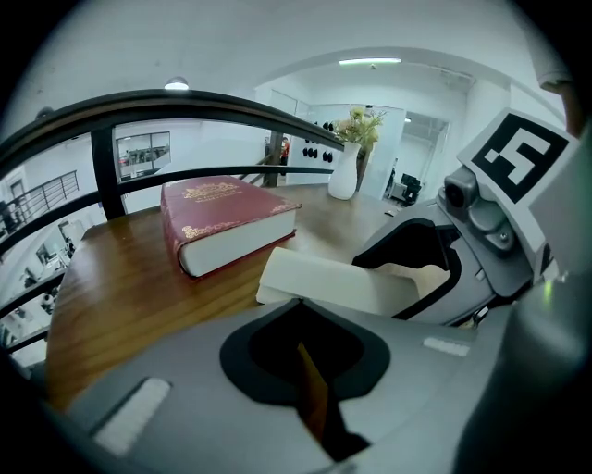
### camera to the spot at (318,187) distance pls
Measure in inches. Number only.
24

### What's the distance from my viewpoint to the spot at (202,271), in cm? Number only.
13

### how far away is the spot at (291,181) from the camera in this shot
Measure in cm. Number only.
364

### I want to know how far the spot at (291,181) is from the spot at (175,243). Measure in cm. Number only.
381

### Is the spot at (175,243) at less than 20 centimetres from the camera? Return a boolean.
True

